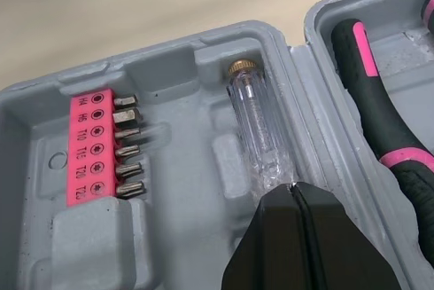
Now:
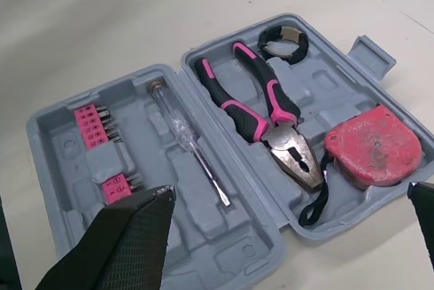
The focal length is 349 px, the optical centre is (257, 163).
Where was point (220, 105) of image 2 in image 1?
[382, 154]
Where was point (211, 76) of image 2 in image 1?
[370, 71]
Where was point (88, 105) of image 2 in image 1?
[98, 92]
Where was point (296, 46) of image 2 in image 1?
out of view
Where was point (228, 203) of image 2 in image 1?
out of view
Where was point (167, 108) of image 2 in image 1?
[256, 132]
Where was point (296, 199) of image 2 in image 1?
out of view
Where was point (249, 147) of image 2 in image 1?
out of view
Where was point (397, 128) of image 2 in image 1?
out of view
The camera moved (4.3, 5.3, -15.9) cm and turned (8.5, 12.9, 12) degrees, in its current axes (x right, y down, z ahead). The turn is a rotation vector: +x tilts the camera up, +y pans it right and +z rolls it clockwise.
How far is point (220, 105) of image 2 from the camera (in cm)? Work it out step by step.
In image 1: (382, 154)
Lens distortion: small
With the camera's turn undone = (382, 154) rotated by (-8.5, -12.9, -12) degrees = (300, 188)
Parallax in y = 188 - 105 = 83 px
Pixels from centre = 188 - 163 = 25 px
Depth = (focal length · move down - pixels from centre · move ahead) / parallax = (349 · 5.3 - 25 · (-15.9)) / 83 = (1849.7 - (-397.5)) / 83 = 2247.2 / 83 = 27.1 cm
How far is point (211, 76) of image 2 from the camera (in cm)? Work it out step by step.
In image 1: (370, 71)
Lens distortion: small
With the camera's turn undone = (370, 71) rotated by (-8.5, -12.9, -12) degrees = (272, 115)
Parallax in x = 272 - 211 = 61 px
Pixels from centre = 272 - 257 = 15 px
Depth = (focal length · move right - pixels from centre · move ahead) / parallax = (349 · 4.3 - 15 · (-15.9)) / 61 = (1500.7 - (-238.5)) / 61 = 1739.2 / 61 = 28.5 cm
